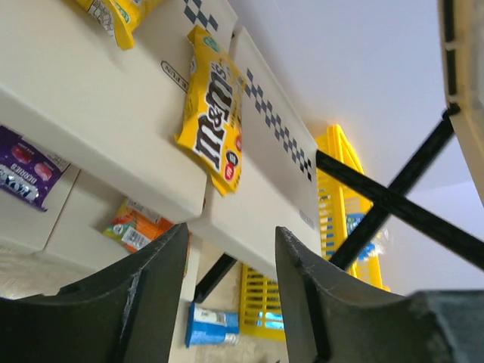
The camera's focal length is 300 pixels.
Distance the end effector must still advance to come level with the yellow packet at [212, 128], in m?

0.079

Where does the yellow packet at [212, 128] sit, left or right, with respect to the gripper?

left

